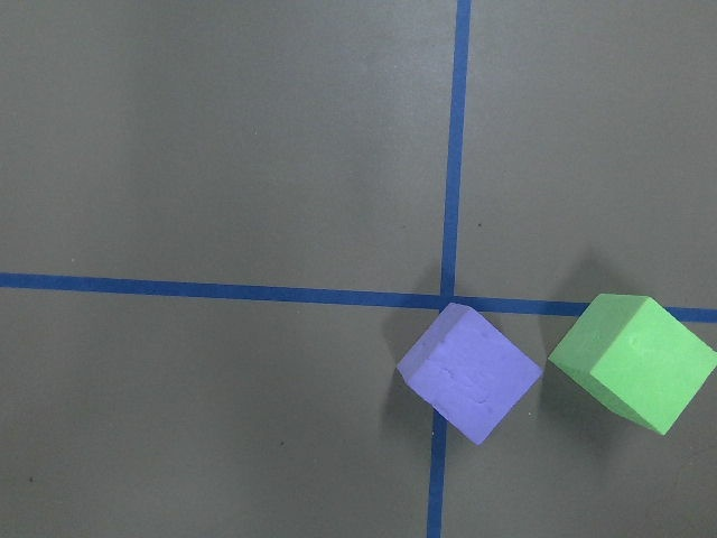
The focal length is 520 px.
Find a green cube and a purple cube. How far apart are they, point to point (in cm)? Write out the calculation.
Green cube: at (629, 352), depth ~ 31.0 cm
Purple cube: at (462, 367), depth ~ 30.7 cm
Offset across the image ~ 10.1 cm
Depth offset = 31.0 - 30.7 = 0.3 cm
Distance = sqrt(offset across the image**2 + depth offset**2) = sqrt(10.1**2 + 0.3**2) = 10.1 cm
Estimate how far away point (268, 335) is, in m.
0.362
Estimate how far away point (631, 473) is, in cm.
37.0
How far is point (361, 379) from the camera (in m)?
0.364
